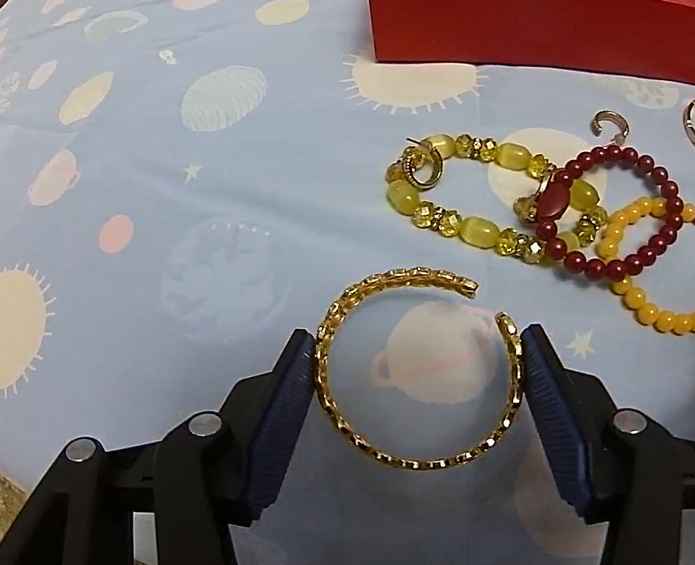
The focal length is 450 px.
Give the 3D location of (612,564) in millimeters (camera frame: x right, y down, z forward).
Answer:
(34, 41, 45)

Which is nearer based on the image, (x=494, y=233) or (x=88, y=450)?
(x=88, y=450)

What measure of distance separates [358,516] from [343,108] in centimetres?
16.3

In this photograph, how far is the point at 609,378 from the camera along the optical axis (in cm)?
12.7

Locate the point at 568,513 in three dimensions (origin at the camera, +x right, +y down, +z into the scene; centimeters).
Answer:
(6.2, 7.2, 11.2)

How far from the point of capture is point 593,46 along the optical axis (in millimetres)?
169

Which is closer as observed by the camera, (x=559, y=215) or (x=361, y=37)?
(x=559, y=215)

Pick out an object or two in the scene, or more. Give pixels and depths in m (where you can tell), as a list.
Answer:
- tangled beaded bracelets [605, 226]
- gold chain bangle [414, 381]
- counter [135, 196]: 0.188 m

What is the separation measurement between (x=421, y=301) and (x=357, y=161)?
2.57 inches

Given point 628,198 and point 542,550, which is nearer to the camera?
point 542,550

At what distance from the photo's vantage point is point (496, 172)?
16.7 cm

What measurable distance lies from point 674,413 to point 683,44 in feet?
0.571

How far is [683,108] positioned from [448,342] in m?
0.173

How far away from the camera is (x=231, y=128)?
0.643ft

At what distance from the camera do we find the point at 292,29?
0.744 ft

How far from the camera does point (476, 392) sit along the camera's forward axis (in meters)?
0.134

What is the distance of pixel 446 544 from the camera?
115mm

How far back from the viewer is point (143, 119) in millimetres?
210
